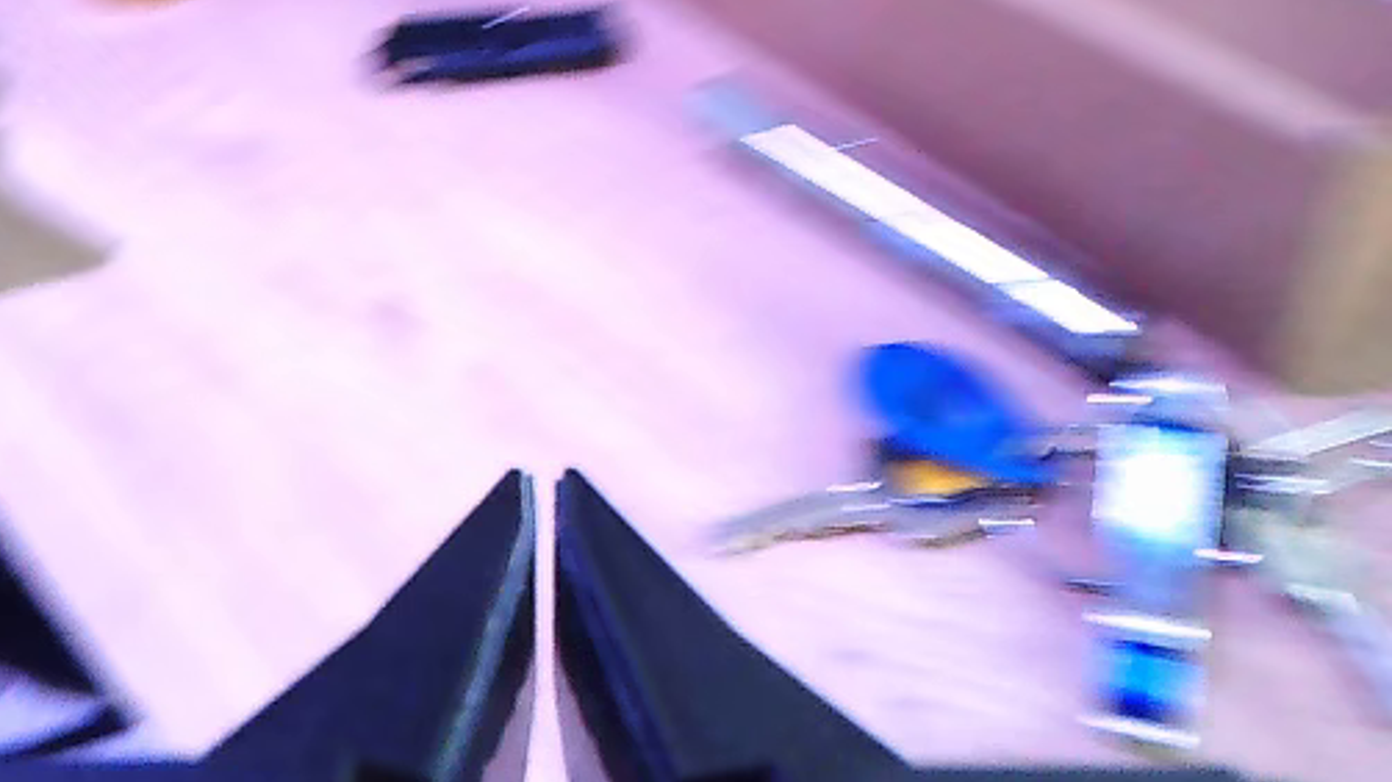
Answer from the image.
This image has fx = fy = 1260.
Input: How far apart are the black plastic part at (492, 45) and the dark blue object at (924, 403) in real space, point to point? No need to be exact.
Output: 16 cm
